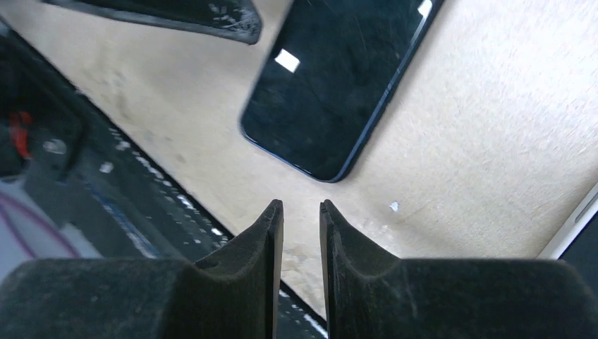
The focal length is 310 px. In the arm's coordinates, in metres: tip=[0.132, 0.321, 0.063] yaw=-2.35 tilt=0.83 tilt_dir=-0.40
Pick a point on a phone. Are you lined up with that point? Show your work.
Phone: pixel (348, 40)
Spot straight below the gripper: (333, 187)
Gap right in the image: about 0.011 m
Gap up in the image: about 0.087 m
Image right, in the arm's axes = (cos(yaw), sin(yaw)) = (cos(-2.35), sin(-2.35)) = (-0.703, -0.711)
Image up, in the arm's axes = (-sin(yaw), cos(yaw)) = (0.711, -0.703)
Move = gap right * image right + gap up * image up = 0.011 * (-0.703, -0.711) + 0.087 * (0.711, -0.703) = (0.054, -0.069) m
New position = tip + move = (0.132, 0.321) + (0.054, -0.069) = (0.186, 0.252) m
Length of the move = sqrt(0.054^2 + (-0.069)^2) = 0.088 m
Lined up (within 0.02 m)? 0.088 >= 0.02, so no
